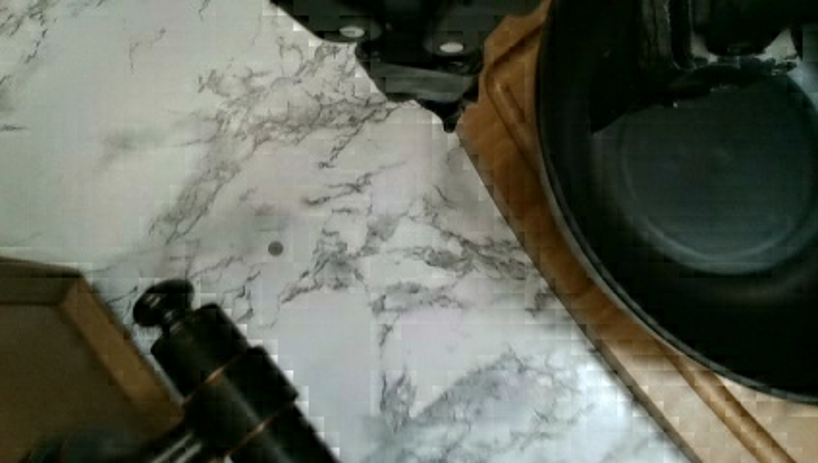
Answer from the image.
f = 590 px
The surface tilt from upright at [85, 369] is 0°.
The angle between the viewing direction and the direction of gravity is 9°.
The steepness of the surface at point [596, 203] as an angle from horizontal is 45°.
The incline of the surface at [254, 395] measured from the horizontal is 27°.
